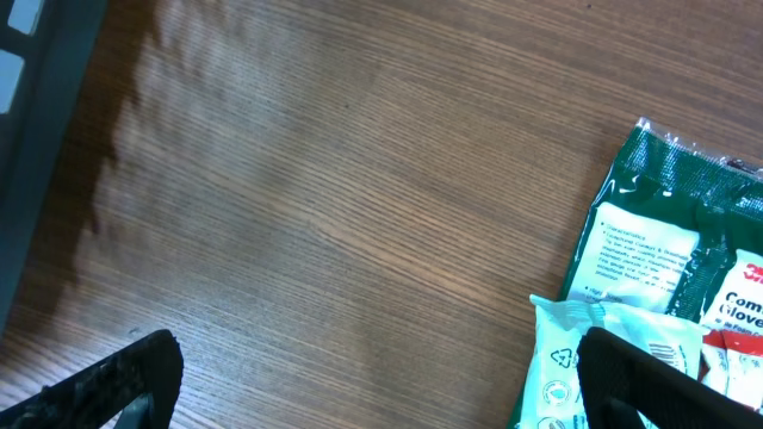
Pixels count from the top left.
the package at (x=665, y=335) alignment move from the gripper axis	137 millimetres right / 61 millimetres down.
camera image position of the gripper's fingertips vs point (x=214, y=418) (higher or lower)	Higher.
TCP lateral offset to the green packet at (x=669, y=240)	150 millimetres right.
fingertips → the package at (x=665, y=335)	165 millimetres.
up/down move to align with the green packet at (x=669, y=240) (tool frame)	27 millimetres down.
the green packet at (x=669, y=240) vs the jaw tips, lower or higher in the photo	Higher.
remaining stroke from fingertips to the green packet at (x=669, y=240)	103 millimetres.
